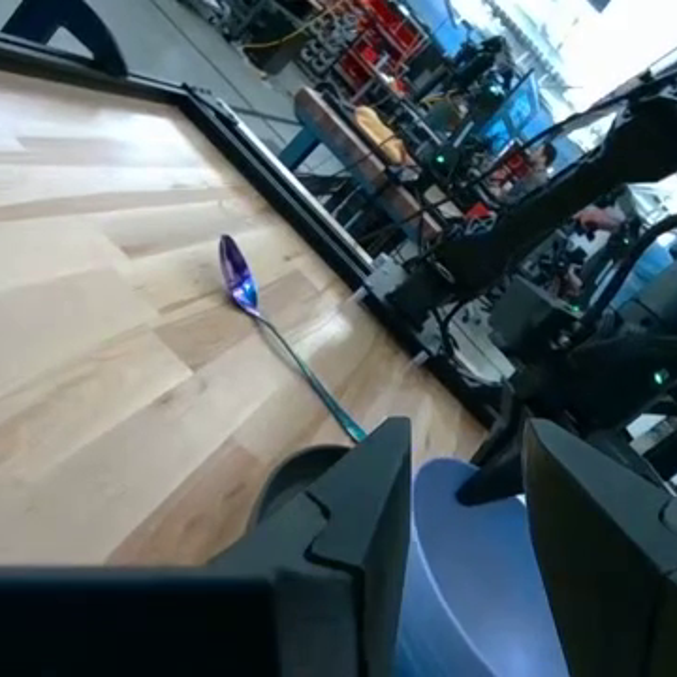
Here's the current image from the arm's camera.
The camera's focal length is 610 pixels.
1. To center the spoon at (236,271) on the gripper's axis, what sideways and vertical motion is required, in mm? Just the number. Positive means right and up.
[-167, -62]
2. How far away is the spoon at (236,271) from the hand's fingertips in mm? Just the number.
441
